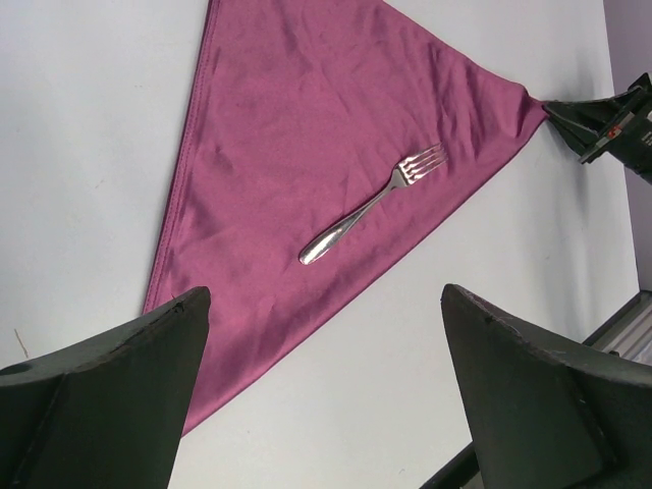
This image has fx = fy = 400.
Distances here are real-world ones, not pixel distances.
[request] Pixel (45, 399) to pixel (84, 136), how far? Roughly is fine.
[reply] 26 cm or so.
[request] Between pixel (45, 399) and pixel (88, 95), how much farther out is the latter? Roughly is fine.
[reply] The gap is 20 cm.
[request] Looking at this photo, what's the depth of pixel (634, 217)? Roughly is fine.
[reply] 74 cm, roughly.
